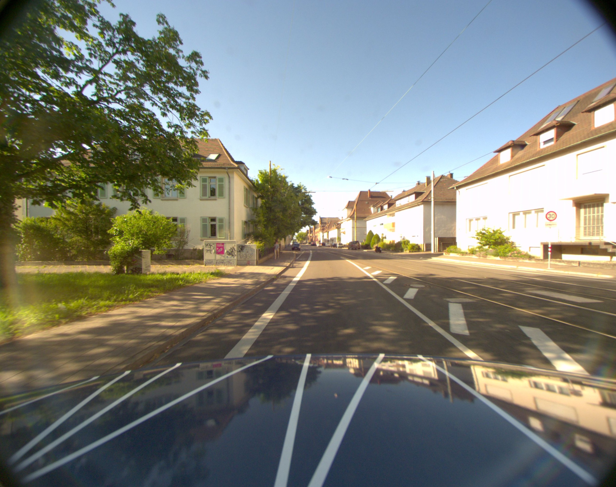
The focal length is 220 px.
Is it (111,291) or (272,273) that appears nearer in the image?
(111,291)

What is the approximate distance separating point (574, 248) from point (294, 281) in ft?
60.4

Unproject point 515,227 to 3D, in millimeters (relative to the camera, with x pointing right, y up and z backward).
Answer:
(17323, 1560, -18138)

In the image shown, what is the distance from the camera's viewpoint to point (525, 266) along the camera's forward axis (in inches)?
514

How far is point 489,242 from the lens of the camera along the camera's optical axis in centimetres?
1865

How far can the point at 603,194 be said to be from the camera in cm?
1237

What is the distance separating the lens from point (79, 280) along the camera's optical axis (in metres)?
8.55

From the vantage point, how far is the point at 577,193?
13.7m

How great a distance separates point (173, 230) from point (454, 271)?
1355cm

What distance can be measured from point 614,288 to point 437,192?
2736 centimetres

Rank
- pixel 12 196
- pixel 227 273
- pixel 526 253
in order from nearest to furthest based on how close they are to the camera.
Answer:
pixel 12 196 < pixel 227 273 < pixel 526 253

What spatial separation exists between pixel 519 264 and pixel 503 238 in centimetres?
477

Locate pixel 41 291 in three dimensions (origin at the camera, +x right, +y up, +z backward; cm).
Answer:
(-802, -137, -648)

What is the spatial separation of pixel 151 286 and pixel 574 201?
23.8m

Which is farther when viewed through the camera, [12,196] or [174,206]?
[174,206]

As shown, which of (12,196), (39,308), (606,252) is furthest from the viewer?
(606,252)

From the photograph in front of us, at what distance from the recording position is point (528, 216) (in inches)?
675

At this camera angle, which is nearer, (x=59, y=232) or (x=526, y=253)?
(x=59, y=232)

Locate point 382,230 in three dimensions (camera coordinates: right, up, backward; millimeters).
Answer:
(15136, 3144, -44993)

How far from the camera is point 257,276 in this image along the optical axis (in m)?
10.5

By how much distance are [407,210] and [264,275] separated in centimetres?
3057

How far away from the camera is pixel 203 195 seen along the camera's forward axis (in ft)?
58.3

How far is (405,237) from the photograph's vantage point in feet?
116
